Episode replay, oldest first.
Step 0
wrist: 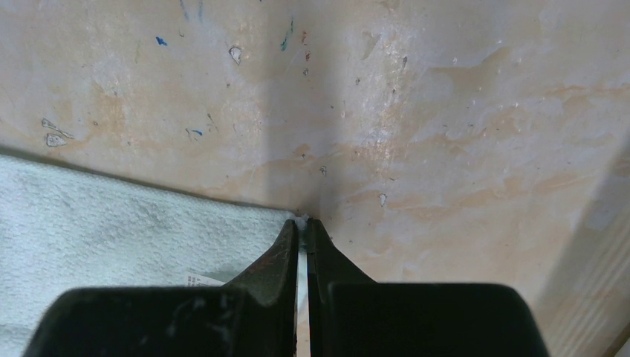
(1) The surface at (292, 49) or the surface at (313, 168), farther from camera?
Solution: the surface at (313, 168)
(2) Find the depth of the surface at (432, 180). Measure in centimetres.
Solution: Somewhere near 13.9 centimetres.
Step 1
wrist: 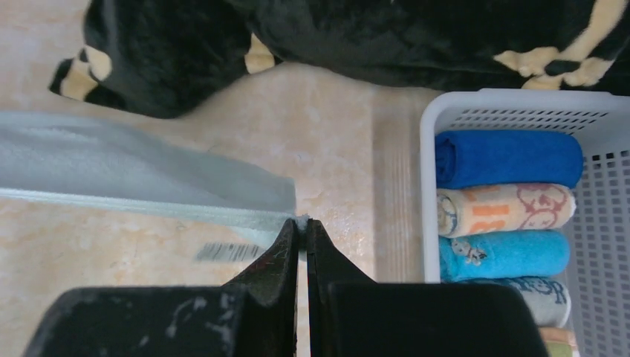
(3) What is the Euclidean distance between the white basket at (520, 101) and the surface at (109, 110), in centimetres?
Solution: Estimated: 46.0 centimetres.
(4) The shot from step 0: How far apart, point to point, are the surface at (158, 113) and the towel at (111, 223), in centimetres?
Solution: Straight line: 6.2 centimetres.
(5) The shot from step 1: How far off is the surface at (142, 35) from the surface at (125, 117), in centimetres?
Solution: Somewhere around 12.9 centimetres.
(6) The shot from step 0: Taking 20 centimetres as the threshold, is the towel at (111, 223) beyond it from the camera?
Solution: no
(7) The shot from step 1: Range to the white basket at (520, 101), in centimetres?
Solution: Roughly 31.5 centimetres.
